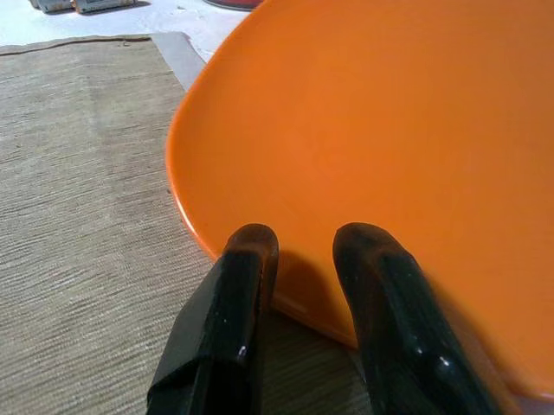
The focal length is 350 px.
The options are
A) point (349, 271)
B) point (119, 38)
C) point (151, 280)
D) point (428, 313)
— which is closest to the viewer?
point (428, 313)

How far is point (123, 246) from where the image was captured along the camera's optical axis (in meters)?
0.12

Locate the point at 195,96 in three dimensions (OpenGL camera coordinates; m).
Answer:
(-0.040, 0.054, -0.171)

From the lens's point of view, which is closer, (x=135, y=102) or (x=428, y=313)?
(x=428, y=313)

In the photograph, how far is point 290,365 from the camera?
0.299 feet

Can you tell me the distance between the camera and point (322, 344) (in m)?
0.10

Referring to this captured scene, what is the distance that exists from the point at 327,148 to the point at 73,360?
111 mm

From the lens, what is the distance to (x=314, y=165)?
5.50 inches

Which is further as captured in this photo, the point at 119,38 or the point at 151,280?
the point at 119,38

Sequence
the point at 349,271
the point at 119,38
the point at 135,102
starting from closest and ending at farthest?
the point at 349,271
the point at 135,102
the point at 119,38

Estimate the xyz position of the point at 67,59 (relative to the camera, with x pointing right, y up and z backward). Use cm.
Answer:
(-12.4, 8.7, -20.6)

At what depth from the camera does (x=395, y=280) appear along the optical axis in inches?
2.68

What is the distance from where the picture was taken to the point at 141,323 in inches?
3.88

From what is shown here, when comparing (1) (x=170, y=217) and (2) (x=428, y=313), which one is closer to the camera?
(2) (x=428, y=313)

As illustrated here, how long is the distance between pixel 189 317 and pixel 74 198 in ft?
0.29

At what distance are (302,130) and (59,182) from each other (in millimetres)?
99

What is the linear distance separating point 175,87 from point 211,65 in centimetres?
2.3

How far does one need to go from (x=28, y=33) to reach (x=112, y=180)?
0.17 m

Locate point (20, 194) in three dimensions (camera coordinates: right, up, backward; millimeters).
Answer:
(-97, 5, -133)

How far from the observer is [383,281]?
2.71 inches

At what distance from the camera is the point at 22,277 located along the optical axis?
0.11 meters

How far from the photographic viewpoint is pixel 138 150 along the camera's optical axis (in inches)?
5.91

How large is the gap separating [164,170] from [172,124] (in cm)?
2.7
